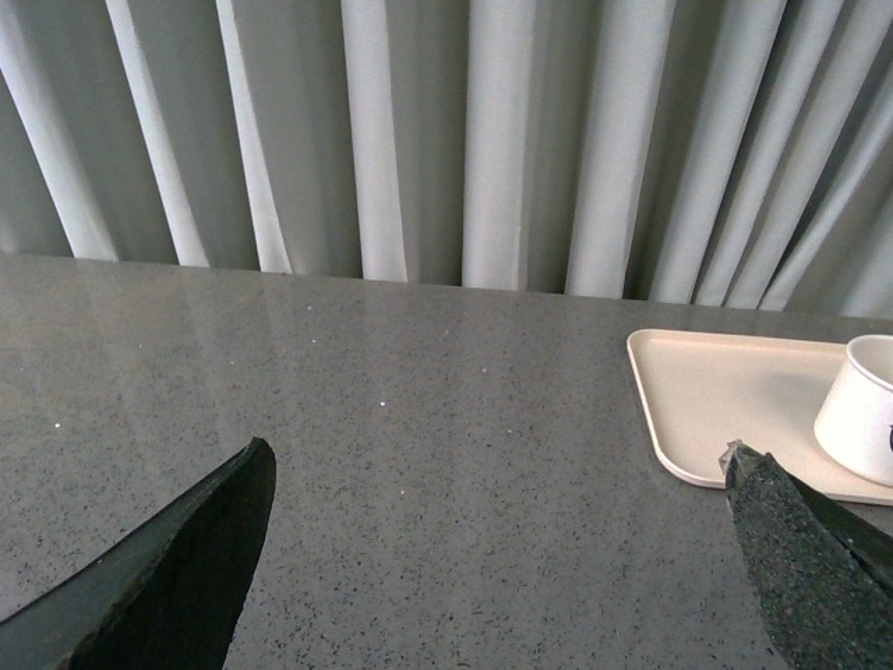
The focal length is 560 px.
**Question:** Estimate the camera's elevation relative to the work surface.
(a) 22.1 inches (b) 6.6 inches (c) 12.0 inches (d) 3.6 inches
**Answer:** c

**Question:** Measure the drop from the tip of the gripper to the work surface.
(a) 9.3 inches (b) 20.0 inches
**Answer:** a

